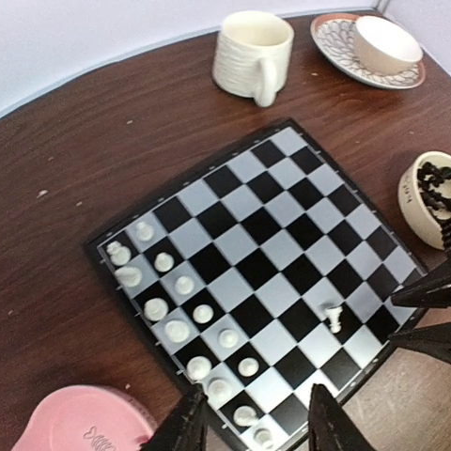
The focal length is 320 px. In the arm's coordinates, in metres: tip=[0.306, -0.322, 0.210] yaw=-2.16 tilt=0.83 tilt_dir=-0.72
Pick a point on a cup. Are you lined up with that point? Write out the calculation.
Cup: pixel (254, 46)
Where the gripper would land if lowered straight down: (230, 374)
Error right in the picture ~ 0.009 m
Error up in the picture ~ 0.338 m
Picture right, in the arm's axes = (cos(yaw), sin(yaw)) = (cos(-2.16), sin(-2.16)) = (-0.556, -0.831)
Picture up, in the arm's axes = (-sin(yaw), cos(yaw)) = (0.831, -0.556)
Move = error right * picture right + error up * picture up = 0.009 * (-0.556, -0.831) + 0.338 * (0.831, -0.556) = (0.276, -0.195) m
Goal = tip + move = (0.306, -0.322) + (0.276, -0.195) = (0.582, -0.517) m
Length of the move = sqrt(0.276**2 + (-0.195)**2) = 0.338 m
Lined up (within 0.02 m)? 0.338 >= 0.02, so no
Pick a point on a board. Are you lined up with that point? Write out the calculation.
Board: pixel (279, 240)
Where the gripper would land if lowered straight down: (230, 374)
Error right in the picture ~ 0.046 m
Error up in the picture ~ 0.129 m
Picture right, in the arm's axes = (cos(yaw), sin(yaw)) = (cos(-2.16), sin(-2.16)) = (-0.556, -0.831)
Picture up, in the arm's axes = (-sin(yaw), cos(yaw)) = (0.831, -0.556)
Move = error right * picture right + error up * picture up = 0.046 * (-0.556, -0.831) + 0.129 * (0.831, -0.556) = (0.082, -0.110) m
Goal = tip + move = (0.306, -0.322) + (0.082, -0.110) = (0.388, -0.432) m
Length of the move = sqrt(0.082**2 + (-0.110)**2) = 0.137 m
Lined up (within 0.02 m)? 0.137 >= 0.02, so no
